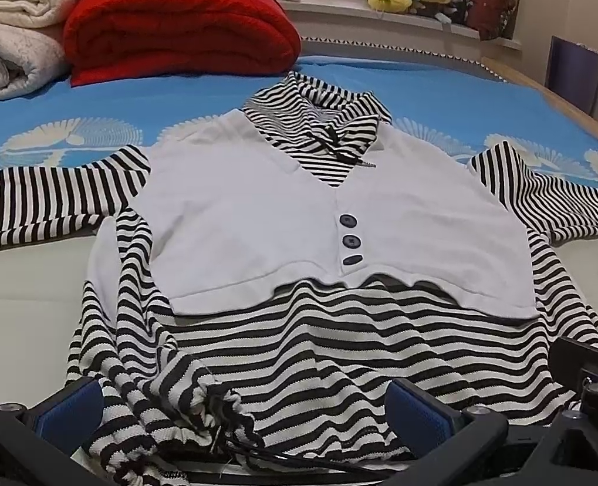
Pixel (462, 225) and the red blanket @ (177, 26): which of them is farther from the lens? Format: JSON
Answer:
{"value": "red blanket @ (177, 26)"}
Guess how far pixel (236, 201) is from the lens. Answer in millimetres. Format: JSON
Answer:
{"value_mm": 469}
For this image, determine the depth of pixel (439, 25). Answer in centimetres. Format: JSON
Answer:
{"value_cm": 145.8}
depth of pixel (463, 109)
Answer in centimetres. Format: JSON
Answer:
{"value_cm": 97.5}
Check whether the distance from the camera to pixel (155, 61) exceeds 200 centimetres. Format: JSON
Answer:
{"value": false}
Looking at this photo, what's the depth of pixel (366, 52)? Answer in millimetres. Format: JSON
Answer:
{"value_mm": 1348}
